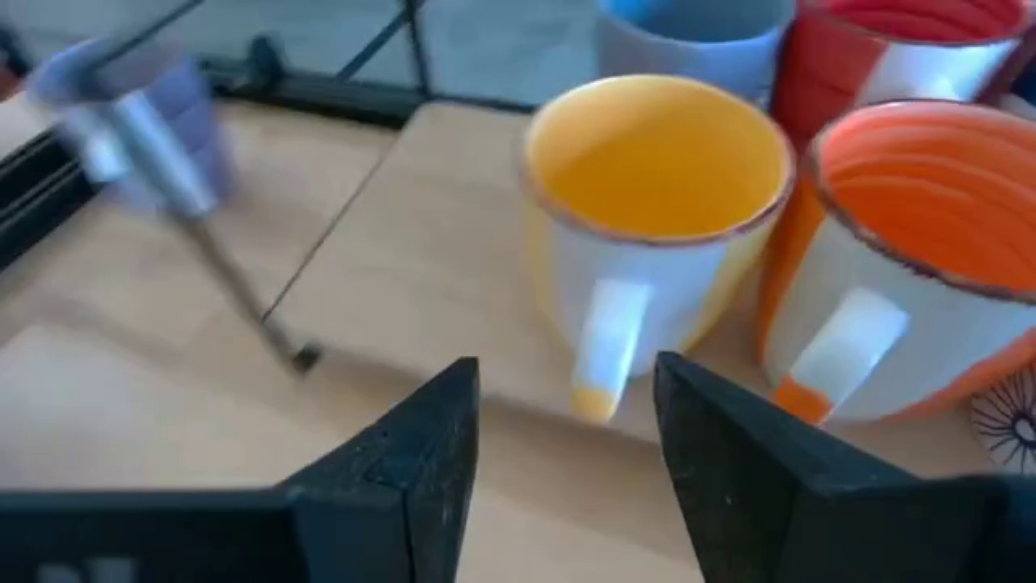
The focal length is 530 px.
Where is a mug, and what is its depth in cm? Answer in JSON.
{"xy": [659, 162], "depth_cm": 19.3}
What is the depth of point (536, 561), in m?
0.230
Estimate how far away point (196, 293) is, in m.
0.332
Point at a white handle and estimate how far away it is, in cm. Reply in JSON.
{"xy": [861, 331], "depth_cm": 14.3}
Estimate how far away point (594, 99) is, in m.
0.188
